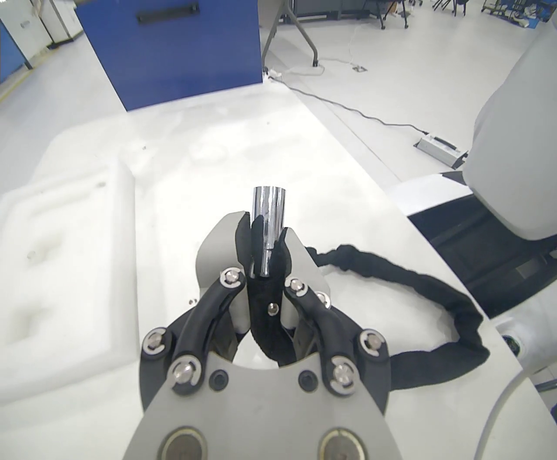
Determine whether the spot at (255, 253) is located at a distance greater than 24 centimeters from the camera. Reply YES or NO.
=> NO
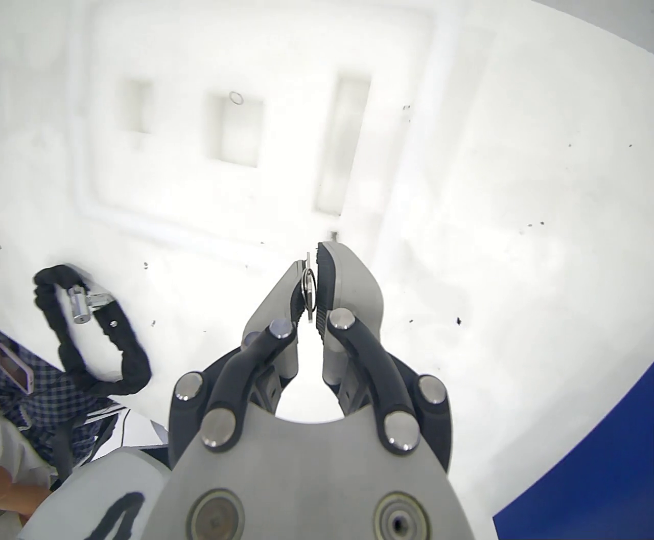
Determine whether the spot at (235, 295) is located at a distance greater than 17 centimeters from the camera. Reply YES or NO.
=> YES
